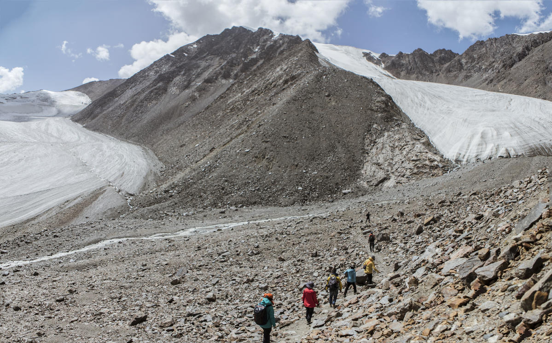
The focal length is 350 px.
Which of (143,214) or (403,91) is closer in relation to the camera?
(143,214)

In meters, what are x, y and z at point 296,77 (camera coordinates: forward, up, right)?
(46.22, 12.24, 2.65)

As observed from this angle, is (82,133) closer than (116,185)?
No

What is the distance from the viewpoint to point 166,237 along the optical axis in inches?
847

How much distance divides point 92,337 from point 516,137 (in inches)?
1302

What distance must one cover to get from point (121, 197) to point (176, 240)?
571 inches

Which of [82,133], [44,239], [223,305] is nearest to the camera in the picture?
[223,305]

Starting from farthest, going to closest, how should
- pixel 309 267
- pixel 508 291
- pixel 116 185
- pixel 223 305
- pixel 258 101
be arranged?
1. pixel 258 101
2. pixel 116 185
3. pixel 309 267
4. pixel 223 305
5. pixel 508 291

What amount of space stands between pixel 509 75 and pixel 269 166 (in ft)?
241

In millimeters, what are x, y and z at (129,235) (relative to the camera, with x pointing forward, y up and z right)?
(22156, -3994, -9170)

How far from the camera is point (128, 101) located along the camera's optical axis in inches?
3022

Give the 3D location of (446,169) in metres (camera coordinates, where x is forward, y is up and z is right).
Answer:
(28.12, 0.13, 13.58)

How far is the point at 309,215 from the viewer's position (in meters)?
23.1

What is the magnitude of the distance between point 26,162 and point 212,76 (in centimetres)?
4118

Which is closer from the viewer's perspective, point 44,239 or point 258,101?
point 44,239

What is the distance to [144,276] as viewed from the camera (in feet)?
44.0

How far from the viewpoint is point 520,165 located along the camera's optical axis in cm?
2172

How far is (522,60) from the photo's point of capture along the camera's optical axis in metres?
78.8

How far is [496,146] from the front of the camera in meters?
29.3

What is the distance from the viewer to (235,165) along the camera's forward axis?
3162 cm

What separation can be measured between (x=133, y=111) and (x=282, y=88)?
39245 millimetres

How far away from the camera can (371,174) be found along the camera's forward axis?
30.1m

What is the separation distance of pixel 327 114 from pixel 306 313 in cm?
2949
